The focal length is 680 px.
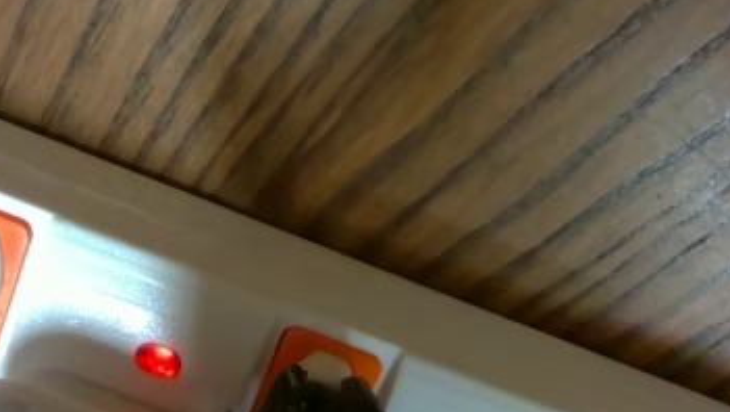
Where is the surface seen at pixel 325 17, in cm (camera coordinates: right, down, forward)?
(-0.5, -2.6, 9.2)

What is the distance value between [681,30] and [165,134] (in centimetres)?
7.5

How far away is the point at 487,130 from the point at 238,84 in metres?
0.037

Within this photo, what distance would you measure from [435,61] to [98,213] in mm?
52

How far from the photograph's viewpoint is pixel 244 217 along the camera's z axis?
10.8 cm

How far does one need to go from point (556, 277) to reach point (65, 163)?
79 millimetres

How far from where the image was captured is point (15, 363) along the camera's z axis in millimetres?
98

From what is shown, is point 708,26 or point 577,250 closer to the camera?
point 708,26

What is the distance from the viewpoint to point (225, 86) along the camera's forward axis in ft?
0.323

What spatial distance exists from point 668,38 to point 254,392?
75 millimetres

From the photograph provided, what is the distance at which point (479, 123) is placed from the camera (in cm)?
9.8

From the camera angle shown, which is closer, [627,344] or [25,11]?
[25,11]

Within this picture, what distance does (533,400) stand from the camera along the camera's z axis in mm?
100

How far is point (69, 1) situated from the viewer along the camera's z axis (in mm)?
94

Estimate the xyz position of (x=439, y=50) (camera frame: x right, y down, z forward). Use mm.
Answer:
(10, -21, 93)

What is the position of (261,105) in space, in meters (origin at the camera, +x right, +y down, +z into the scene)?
(-0.016, -0.015, 0.100)

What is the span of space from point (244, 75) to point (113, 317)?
3.9cm

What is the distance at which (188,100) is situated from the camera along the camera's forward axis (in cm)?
10.0

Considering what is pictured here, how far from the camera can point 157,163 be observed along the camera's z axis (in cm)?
10.7

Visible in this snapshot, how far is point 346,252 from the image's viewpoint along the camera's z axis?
0.367ft
